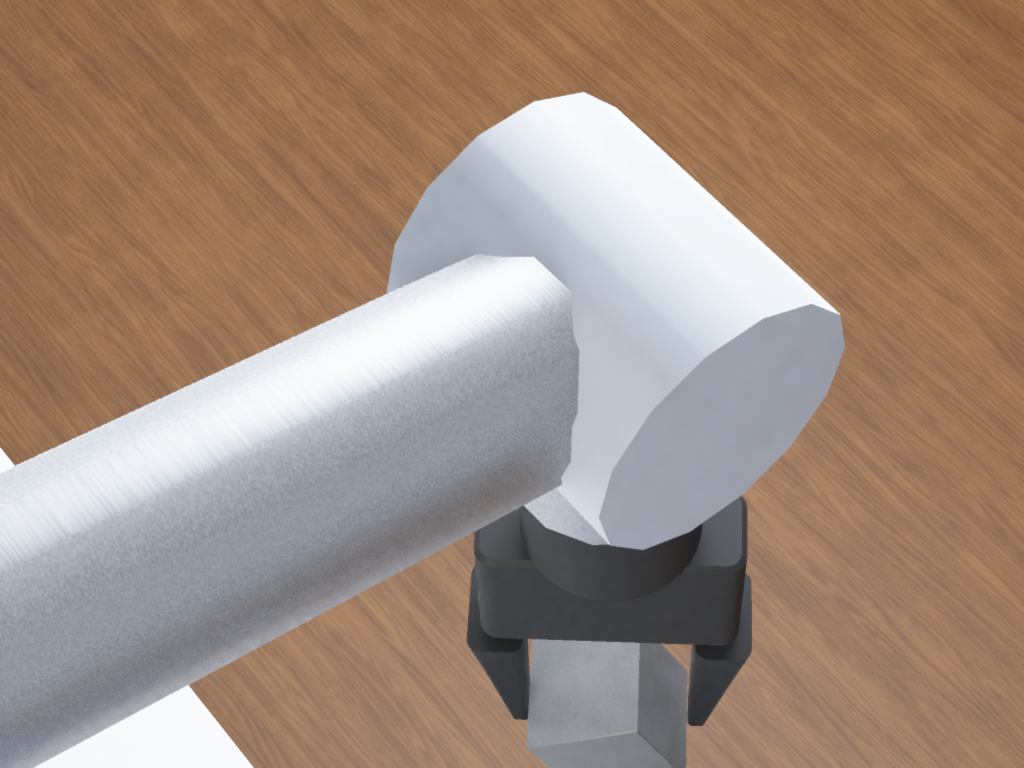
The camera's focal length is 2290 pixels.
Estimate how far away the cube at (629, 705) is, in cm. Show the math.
Real size: about 6.2 cm
Endpoints: (529, 702), (686, 708)
Size in pixels = sqrt((686 - 529)^2 + (708 - 702)^2) = 157 px
Distance from the camera = focal length * real size / size in pixels = 2290 * 6.2 / 157 = 90.4 cm
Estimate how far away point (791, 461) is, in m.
2.15
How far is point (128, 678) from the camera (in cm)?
54.1
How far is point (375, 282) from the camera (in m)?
2.28
